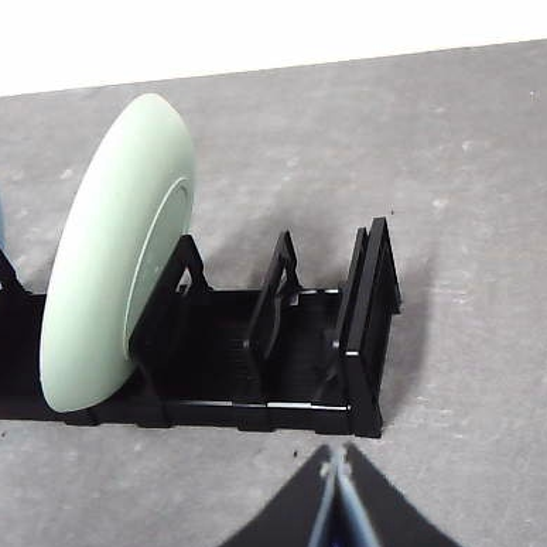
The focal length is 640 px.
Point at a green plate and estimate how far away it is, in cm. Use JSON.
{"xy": [113, 249], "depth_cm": 31.0}
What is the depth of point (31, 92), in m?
0.85
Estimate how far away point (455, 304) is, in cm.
44.7
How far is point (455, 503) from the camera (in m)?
0.35
